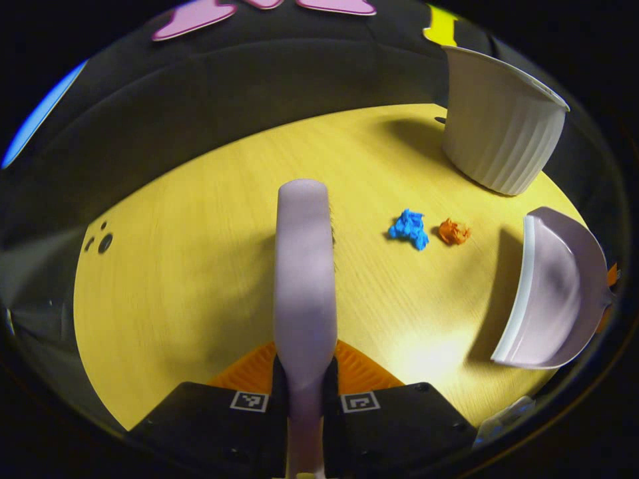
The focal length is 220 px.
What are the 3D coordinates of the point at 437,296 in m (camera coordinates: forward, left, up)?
(0.206, -0.134, -0.071)

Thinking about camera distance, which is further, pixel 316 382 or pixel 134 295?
pixel 134 295

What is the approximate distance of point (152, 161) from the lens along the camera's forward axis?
276 millimetres

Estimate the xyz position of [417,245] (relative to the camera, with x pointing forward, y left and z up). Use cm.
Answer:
(23.7, -11.7, -0.7)

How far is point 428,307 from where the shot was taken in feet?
0.656

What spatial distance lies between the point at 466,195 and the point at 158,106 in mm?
522

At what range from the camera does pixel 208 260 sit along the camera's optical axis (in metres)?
0.223

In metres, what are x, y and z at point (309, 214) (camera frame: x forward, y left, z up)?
(0.130, 0.006, 0.017)

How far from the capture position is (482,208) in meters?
0.273

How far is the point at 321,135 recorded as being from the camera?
35.3cm

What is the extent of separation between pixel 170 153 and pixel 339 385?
1.433 feet

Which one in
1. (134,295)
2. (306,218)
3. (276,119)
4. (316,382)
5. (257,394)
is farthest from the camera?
(276,119)

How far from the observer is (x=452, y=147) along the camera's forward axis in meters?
0.299

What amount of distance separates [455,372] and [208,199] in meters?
0.413

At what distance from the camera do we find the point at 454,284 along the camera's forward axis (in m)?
0.212

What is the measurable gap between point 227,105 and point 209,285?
0.326 metres

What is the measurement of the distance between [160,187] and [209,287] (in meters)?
0.254

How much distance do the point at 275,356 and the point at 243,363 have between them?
0.061 feet

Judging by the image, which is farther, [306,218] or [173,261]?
[173,261]

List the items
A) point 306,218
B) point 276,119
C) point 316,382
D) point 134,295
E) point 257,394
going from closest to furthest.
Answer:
point 257,394 < point 316,382 < point 306,218 < point 134,295 < point 276,119

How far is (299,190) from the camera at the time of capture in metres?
0.139

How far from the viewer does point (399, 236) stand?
0.803ft

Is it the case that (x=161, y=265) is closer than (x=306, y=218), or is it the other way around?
(x=306, y=218)
